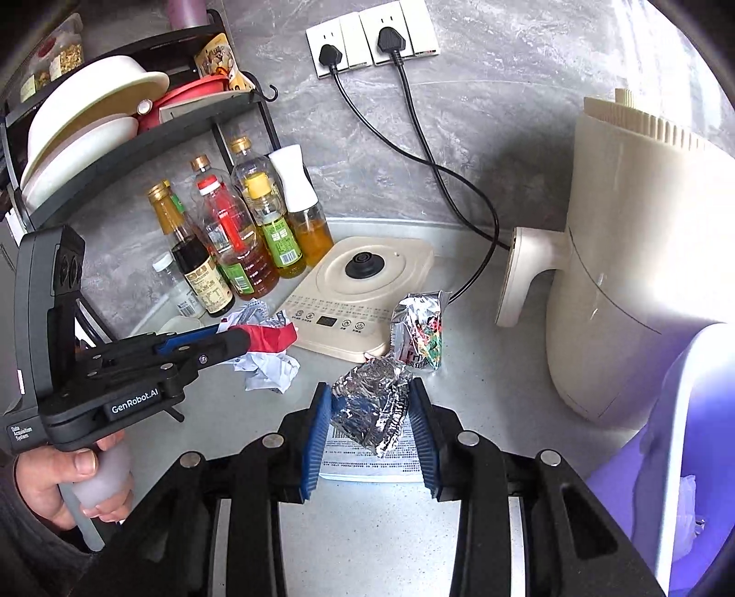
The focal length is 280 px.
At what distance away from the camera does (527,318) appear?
0.304 m

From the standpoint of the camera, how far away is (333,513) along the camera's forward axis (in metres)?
0.202

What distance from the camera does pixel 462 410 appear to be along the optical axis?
0.249 m

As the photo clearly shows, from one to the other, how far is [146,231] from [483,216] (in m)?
0.563

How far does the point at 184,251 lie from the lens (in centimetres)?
36.7

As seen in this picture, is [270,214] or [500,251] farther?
[270,214]

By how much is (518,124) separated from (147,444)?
640 millimetres

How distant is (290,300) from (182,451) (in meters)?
0.257

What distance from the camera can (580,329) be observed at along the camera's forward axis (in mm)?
174

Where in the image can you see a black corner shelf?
(137, 133)

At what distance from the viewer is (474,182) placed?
331 mm

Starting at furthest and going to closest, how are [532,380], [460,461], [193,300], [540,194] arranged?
[193,300] > [540,194] > [532,380] > [460,461]

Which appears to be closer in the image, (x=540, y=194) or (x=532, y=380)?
(x=532, y=380)

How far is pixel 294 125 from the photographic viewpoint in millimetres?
377

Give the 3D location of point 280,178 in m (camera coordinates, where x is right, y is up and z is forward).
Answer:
(-0.132, 0.208, 0.382)

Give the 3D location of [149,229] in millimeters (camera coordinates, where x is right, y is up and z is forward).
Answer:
(-396, 155, 385)

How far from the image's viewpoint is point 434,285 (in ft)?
1.251

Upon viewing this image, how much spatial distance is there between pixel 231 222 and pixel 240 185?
7.4 centimetres
